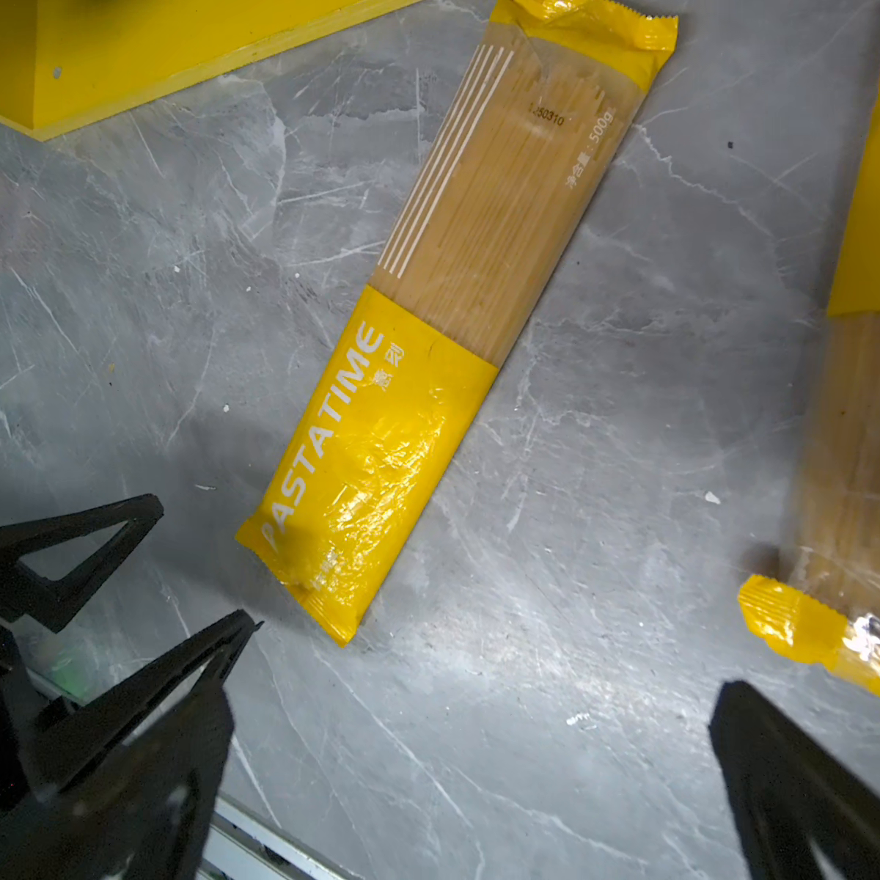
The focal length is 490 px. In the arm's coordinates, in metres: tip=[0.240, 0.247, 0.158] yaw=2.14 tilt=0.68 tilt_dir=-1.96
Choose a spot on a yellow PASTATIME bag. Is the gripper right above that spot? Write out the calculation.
Yellow PASTATIME bag: at (565, 62)
Where the gripper would land: (597, 562)
Gap right in the picture ≈ -0.004 m
Gap up in the picture ≈ 0.209 m
Picture right, in the arm's axes = (cos(yaw), sin(yaw)) = (cos(2.14), sin(2.14)) = (-0.539, 0.842)
Picture up, in the arm's axes = (-sin(yaw), cos(yaw)) = (-0.842, -0.539)
Move = gap right * picture right + gap up * picture up = -0.004 * (-0.539, 0.842) + 0.209 * (-0.842, -0.539) = (-0.174, -0.116) m
New position = tip + move = (0.240, 0.247) + (-0.174, -0.116) = (0.066, 0.131) m
Length of the move = sqrt((-0.174)^2 + (-0.116)^2) = 0.209 m
Lined up (within 0.02 m)? 0.209 >= 0.02, so no
